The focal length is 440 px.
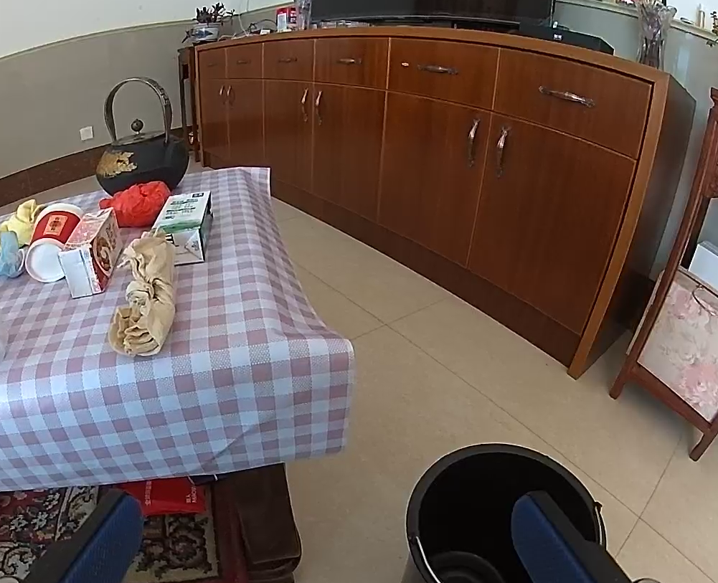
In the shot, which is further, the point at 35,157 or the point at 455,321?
the point at 35,157

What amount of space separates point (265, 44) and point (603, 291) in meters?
1.571

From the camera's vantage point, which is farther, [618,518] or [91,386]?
[618,518]

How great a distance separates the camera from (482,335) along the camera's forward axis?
1.138 metres

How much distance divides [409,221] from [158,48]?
7.435 ft

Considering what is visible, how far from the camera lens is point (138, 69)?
236.2cm

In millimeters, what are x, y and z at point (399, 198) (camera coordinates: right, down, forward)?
(128, -292, 1350)

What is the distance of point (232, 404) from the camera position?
31.7cm

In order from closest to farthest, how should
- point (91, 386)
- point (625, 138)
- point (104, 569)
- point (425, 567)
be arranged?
point (104, 569), point (91, 386), point (425, 567), point (625, 138)

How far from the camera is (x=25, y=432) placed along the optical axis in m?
0.264

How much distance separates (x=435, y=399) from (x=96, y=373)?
75.0 cm

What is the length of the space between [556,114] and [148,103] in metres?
2.605

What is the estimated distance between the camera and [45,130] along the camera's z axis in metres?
2.140

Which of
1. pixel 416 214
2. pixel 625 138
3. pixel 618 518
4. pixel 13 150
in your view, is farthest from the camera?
pixel 13 150

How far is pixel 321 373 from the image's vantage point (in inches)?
12.81

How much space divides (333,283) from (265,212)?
28.39 inches

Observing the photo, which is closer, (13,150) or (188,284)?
(188,284)

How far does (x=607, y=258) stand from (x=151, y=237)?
0.901 meters

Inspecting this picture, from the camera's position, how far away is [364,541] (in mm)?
616

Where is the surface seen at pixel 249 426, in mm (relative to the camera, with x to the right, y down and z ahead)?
(-88, 107, 332)

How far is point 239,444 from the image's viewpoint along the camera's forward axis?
1.130 ft

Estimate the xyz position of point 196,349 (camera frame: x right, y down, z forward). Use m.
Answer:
(-0.117, 0.040, 0.302)

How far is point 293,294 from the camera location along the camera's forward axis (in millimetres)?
417
